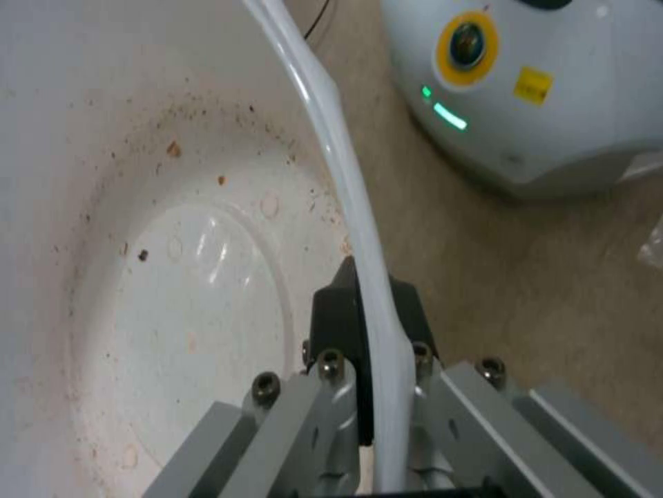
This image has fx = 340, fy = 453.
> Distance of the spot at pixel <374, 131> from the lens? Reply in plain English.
Close to 29.4 inches.
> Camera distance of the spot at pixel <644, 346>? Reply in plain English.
Roughly 21.4 inches from the viewpoint.
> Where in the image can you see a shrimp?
There isn't a shrimp in this view.
